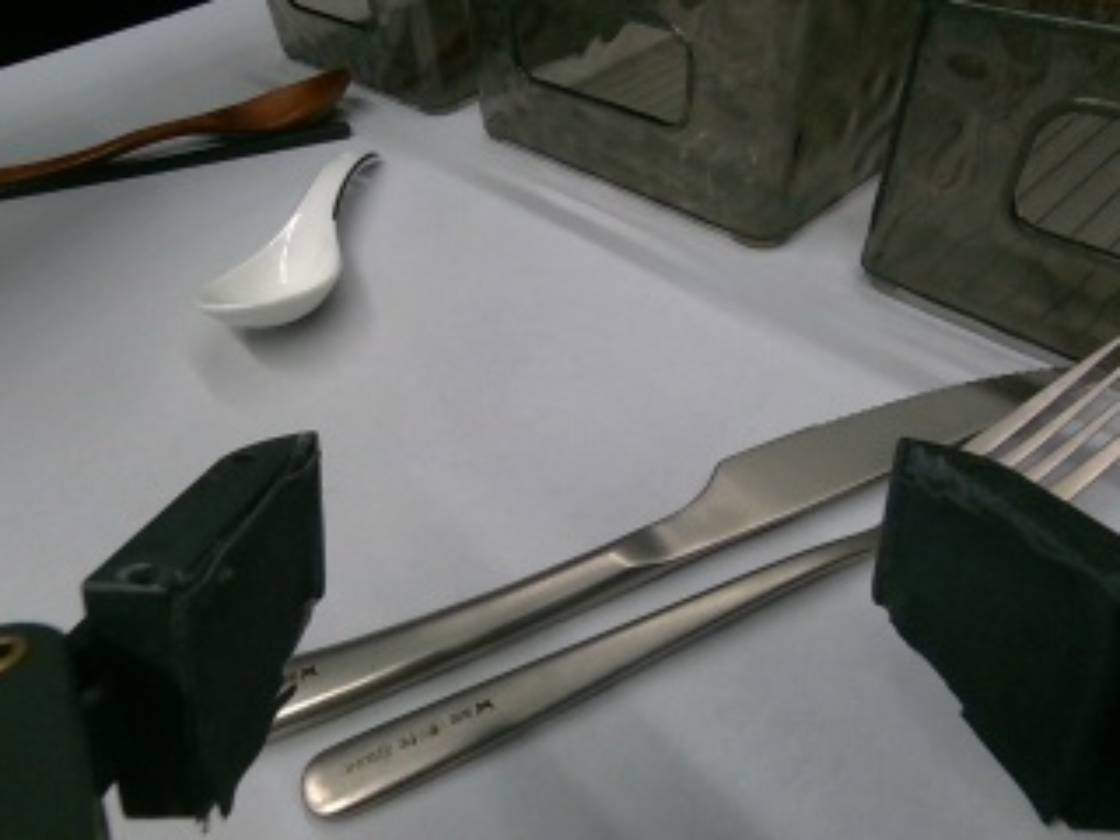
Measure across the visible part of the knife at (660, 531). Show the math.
Physical size ≈ 18.0 cm
Edge pixels: (294, 694), (1014, 374)
Size in the image = √((1014 − 294)² + (694 − 374)²) = 788 px
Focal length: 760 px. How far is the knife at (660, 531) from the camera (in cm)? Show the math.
Depth = focal length × physical size / size in the image = 760 × 18.0 / 788 = 17.4 cm
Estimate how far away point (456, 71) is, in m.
0.341
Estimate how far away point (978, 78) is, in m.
0.172
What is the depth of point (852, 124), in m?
0.235
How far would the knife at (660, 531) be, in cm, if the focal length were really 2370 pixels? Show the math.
Depth = focal length × physical size / size in the image = 2370 × 18.0 / 788 = 54.1 cm
